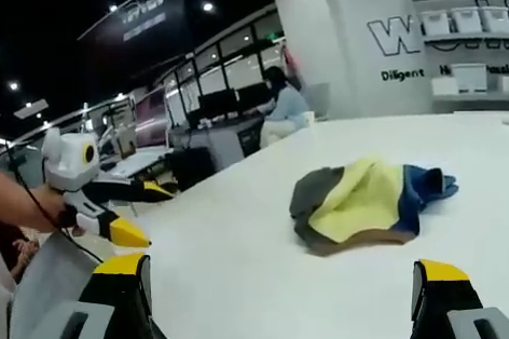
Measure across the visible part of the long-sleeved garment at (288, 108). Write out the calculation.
True size ≈ 32.4 cm
Edges: (285, 120), (294, 90)
Size in the image = sqrt((294 - 285)^2 + (120 - 90)^2) = 31 px
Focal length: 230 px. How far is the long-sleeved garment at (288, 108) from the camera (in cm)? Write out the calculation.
Distance from the camera = focal length * true size / size in the image = 230 * 32.4 / 31 = 240.4 cm
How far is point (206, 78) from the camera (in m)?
4.941
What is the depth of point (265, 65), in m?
3.918
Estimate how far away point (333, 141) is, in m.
0.849
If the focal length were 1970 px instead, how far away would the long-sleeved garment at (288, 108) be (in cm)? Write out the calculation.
Distance from the camera = focal length * true size / size in the image = 1970 * 32.4 / 31 = 2059.0 cm
